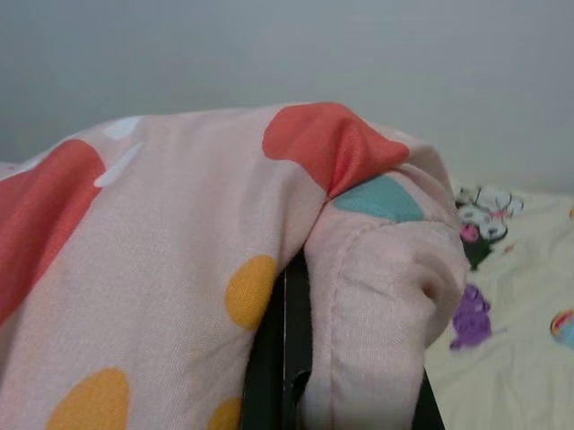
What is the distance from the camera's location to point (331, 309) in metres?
0.066

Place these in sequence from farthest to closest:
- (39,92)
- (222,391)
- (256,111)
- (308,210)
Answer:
(39,92) > (256,111) > (308,210) > (222,391)

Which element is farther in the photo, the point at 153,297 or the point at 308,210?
the point at 308,210

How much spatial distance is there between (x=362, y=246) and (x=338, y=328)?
18mm

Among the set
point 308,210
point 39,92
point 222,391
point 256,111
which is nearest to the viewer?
point 222,391

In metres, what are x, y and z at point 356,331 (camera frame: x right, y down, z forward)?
(0.012, 0.021, 0.062)

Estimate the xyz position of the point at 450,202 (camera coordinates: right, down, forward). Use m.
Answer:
(0.050, -0.002, 0.111)

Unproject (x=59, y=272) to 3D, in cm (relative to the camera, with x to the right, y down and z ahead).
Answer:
(-4.5, 1.3, 7.1)

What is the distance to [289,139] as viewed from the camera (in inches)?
3.90

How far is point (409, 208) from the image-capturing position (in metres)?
0.091

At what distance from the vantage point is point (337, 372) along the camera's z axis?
0.060 metres

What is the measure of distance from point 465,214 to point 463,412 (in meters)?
0.430

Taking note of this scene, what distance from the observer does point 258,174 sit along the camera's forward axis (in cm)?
9.0

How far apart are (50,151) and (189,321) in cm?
7.4

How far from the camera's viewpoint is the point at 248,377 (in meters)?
0.065

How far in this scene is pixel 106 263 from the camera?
0.070 metres

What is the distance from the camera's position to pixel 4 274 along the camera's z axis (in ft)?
0.232

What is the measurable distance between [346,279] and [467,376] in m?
0.499

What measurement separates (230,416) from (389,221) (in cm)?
5.1

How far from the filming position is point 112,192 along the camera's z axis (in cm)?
8.5

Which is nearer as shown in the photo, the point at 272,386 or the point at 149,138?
the point at 272,386

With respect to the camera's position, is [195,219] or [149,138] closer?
[195,219]

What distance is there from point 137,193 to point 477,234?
0.751 meters
